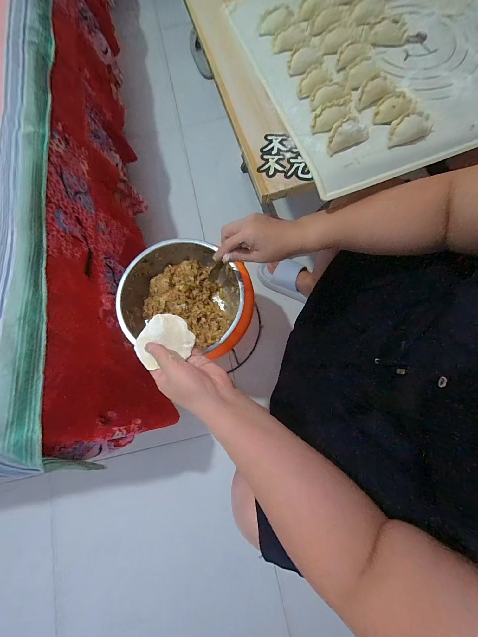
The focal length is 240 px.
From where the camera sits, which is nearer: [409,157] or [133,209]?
[409,157]

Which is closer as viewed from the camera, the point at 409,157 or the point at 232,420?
the point at 232,420

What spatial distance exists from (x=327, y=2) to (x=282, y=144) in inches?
10.26

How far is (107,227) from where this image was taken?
23.87 inches

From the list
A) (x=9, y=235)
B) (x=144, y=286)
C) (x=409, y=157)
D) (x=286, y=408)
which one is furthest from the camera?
(x=286, y=408)

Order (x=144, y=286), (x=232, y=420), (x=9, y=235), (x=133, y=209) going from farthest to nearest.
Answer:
1. (x=133, y=209)
2. (x=144, y=286)
3. (x=9, y=235)
4. (x=232, y=420)

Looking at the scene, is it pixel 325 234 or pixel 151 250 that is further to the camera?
pixel 151 250

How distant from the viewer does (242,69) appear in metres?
0.365

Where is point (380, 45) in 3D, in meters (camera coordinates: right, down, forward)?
(0.210, -0.406, 0.362)

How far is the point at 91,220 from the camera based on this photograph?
55.8cm

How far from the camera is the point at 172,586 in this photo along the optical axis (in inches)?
27.89

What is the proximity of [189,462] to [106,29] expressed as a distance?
149.9 centimetres

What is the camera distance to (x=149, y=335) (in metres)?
0.327

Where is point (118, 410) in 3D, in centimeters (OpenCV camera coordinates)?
(-24.3, 18.5, 49.1)

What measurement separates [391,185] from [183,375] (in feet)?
1.207

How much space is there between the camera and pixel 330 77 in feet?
1.148

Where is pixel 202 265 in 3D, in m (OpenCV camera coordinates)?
(-0.078, -0.111, 0.512)

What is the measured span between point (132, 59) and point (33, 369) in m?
1.413

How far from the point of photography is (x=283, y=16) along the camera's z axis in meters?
0.370

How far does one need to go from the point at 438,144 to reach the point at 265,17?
12.65 inches

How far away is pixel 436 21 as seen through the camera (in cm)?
37.6

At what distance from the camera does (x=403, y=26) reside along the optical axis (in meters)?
0.358

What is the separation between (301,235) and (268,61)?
0.913 feet
